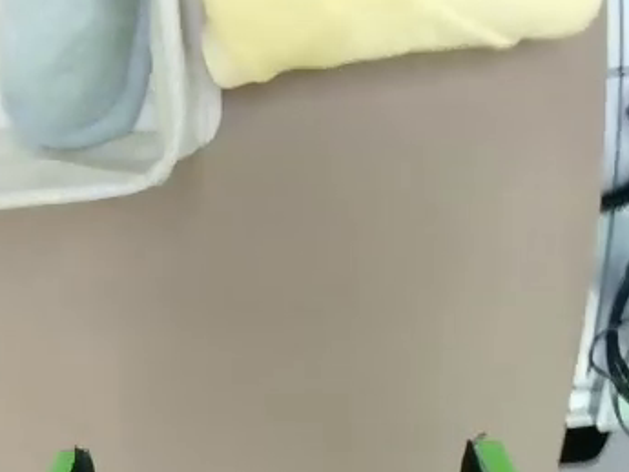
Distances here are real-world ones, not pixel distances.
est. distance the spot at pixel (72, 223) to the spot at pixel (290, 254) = 0.147 metres
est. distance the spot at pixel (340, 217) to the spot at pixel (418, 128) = 0.078 metres
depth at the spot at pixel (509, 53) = 0.414 metres
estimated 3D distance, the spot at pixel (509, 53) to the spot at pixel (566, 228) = 0.131 metres
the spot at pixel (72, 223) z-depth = 0.415 metres
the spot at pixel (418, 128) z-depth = 0.422 metres
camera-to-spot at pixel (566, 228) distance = 0.452 metres
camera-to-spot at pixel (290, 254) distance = 0.435 metres
